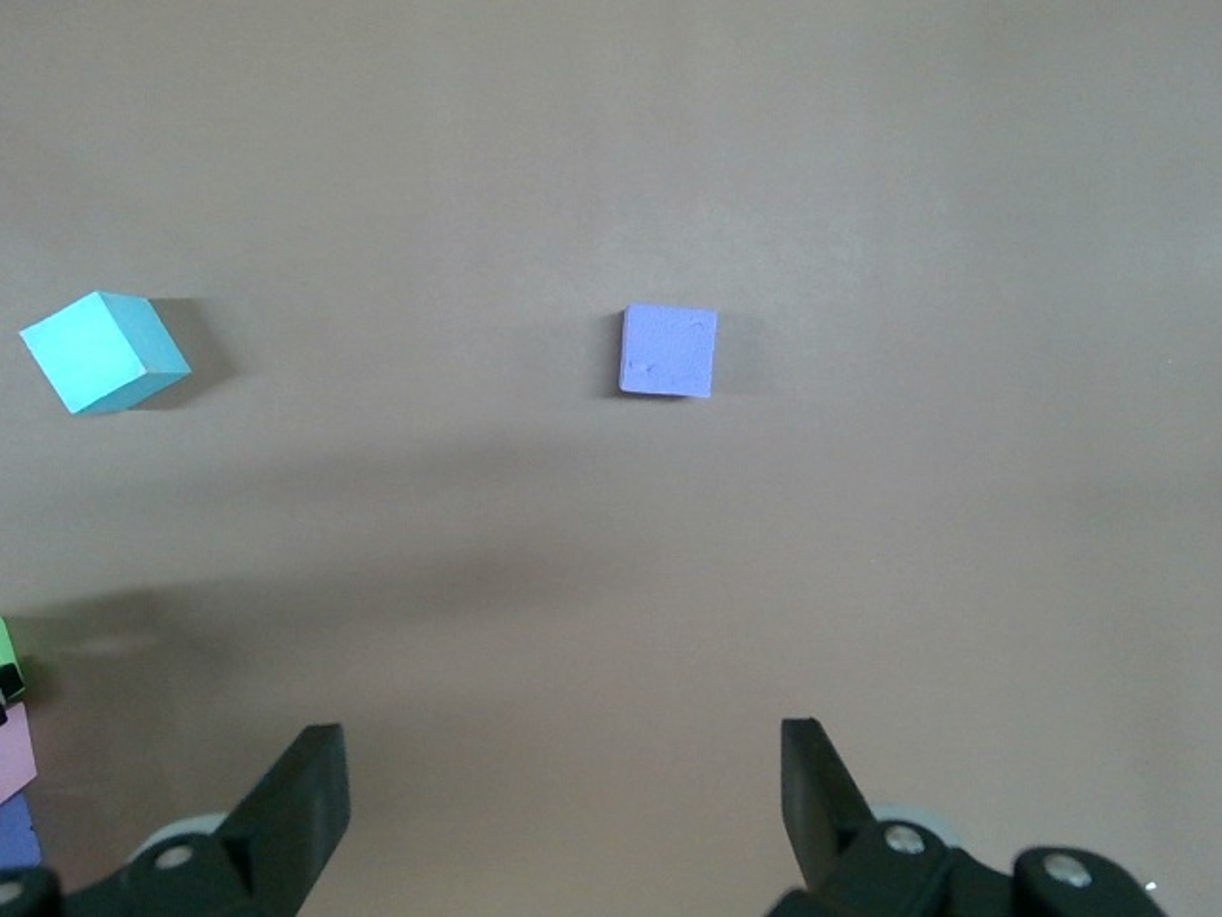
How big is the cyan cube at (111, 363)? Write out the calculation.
Physical size ≈ 7.6 cm
Edge pixels: (78, 302), (134, 404)
Apparent size = √((134 − 78)² + (404 − 302)²) = 116 px
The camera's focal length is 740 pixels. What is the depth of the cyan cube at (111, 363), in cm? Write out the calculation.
Depth = focal length × physical size / apparent size = 740 × 7.6 / 116 = 48.5 cm
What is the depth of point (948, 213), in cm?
56.0
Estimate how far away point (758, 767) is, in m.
0.610
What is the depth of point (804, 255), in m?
0.559
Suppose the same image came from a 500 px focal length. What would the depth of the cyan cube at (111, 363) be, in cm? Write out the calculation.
Depth = focal length × physical size / apparent size = 500 × 7.6 / 116 = 32.8 cm
